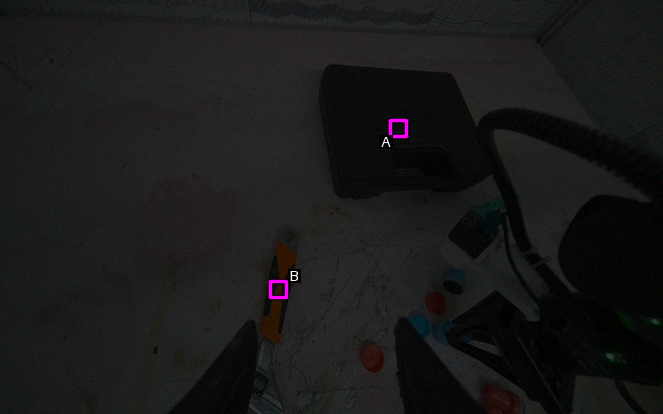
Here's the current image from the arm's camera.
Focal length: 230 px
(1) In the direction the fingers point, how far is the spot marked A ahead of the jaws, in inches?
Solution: 10.5 inches
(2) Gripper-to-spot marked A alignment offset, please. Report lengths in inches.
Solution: 3.9 inches to the right; 1.0 inches up
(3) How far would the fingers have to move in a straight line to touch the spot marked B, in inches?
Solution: 7.3 inches
